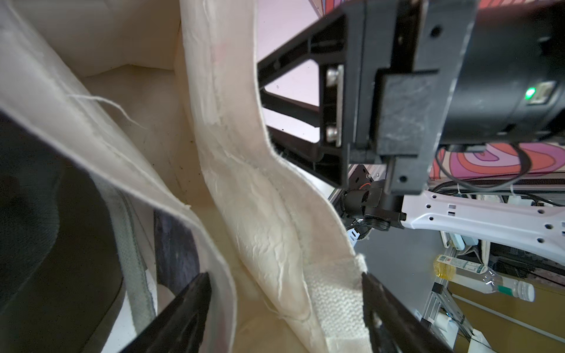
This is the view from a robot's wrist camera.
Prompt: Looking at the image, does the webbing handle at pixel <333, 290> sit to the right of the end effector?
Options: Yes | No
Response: Yes

